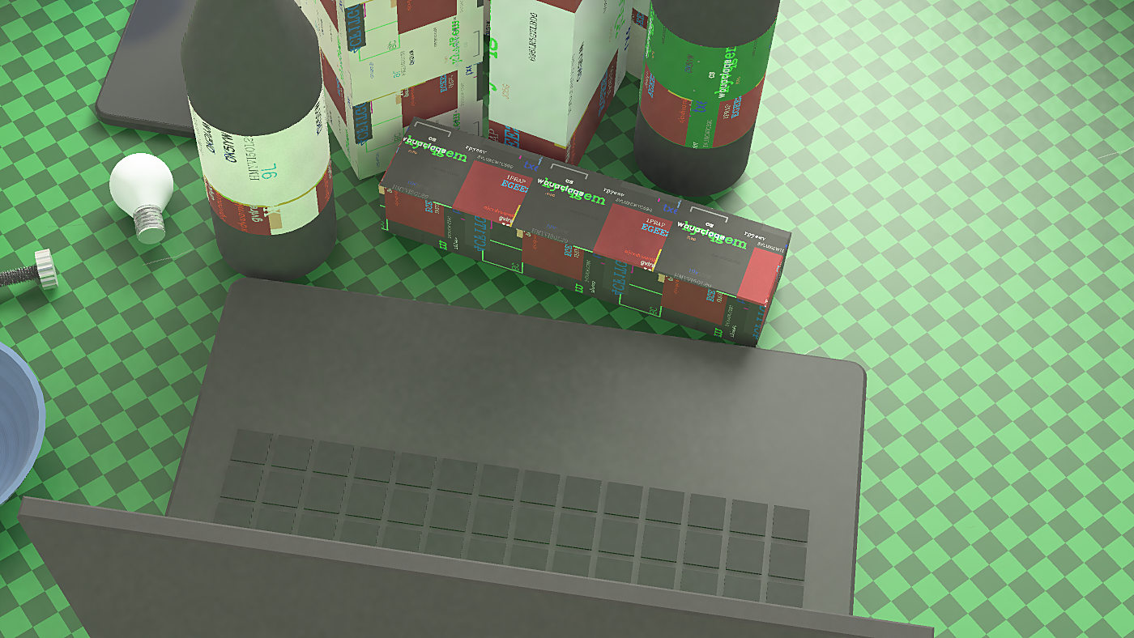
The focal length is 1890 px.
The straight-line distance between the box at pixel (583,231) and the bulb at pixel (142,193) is 215 mm.
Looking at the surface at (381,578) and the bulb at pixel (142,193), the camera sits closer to the surface at (381,578).
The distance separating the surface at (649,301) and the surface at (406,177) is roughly 132 mm.
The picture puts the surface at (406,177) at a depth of 916 mm.
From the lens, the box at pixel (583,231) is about 903 mm away.
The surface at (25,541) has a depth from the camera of 846 mm.
